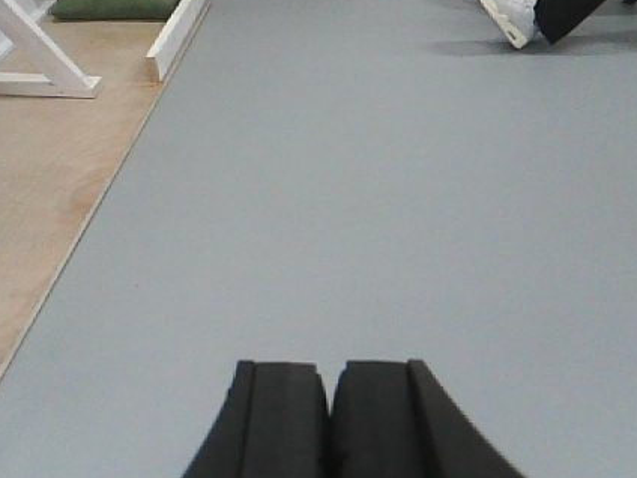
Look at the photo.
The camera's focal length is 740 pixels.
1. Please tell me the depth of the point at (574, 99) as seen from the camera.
204 centimetres
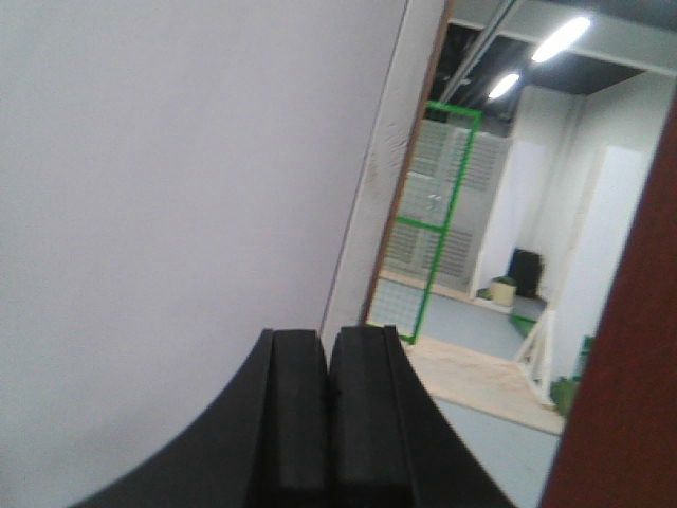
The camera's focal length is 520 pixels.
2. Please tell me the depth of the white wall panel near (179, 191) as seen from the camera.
51 centimetres
